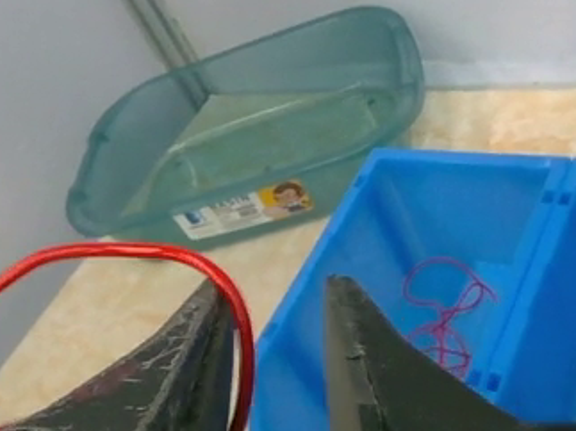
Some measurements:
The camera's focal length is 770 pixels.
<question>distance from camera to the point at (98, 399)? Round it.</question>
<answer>4 inches</answer>
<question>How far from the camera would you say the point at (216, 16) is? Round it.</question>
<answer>36 inches</answer>
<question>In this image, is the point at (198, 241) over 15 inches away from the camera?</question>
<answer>yes</answer>
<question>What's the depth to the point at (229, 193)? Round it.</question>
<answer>27 inches</answer>
